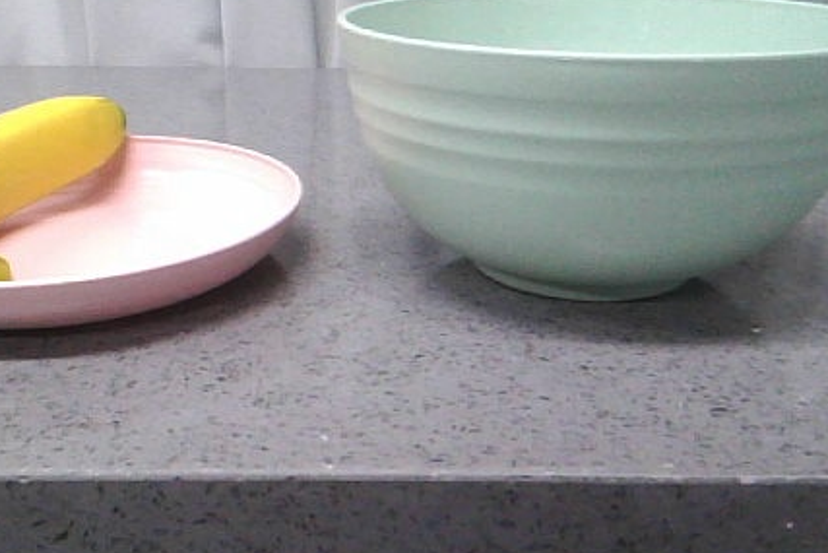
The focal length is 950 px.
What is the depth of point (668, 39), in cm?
43.6
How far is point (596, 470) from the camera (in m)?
0.253
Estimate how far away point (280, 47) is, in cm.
83.0
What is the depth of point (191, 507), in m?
0.254
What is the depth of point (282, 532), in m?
0.258
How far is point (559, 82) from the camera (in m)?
0.274
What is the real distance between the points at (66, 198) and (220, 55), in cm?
41.7
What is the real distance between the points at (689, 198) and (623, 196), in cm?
2.0
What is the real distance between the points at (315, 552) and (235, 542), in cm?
2.2
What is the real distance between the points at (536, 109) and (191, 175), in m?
0.227
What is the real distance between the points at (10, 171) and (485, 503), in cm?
25.5
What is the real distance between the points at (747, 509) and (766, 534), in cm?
1.0
